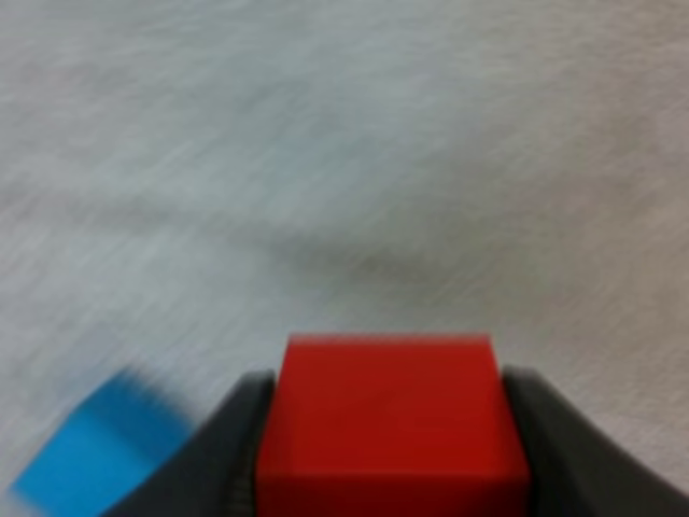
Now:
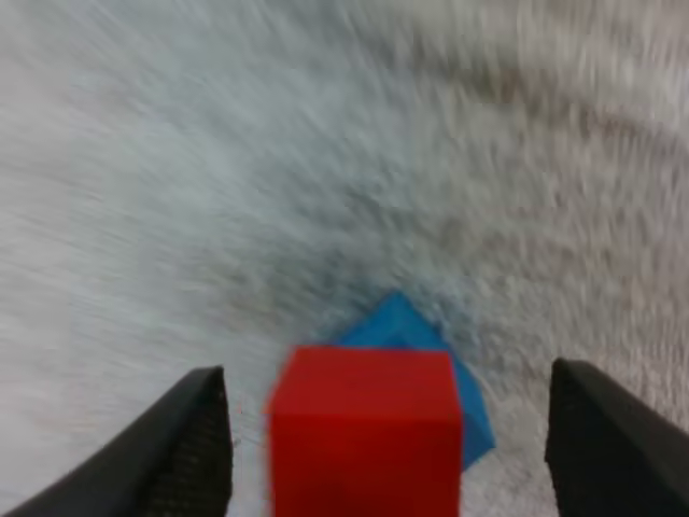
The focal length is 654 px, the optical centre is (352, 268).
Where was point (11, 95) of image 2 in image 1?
out of view
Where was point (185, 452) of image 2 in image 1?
on the gripper
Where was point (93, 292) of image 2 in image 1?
out of view
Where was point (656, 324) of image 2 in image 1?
hidden
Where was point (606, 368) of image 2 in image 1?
hidden
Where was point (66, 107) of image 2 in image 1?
out of view
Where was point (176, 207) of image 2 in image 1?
out of view
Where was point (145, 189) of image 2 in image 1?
out of view
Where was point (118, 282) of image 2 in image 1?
out of view
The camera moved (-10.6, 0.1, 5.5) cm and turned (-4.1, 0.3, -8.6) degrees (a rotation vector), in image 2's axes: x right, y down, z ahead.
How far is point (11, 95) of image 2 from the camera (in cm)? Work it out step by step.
Same point in image 1: out of view, so can't triangulate
Depth ~ 18.1 cm
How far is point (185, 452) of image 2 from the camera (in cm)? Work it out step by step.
Same point in image 1: it moves with the camera, so can't triangulate
Depth ~ 9.6 cm
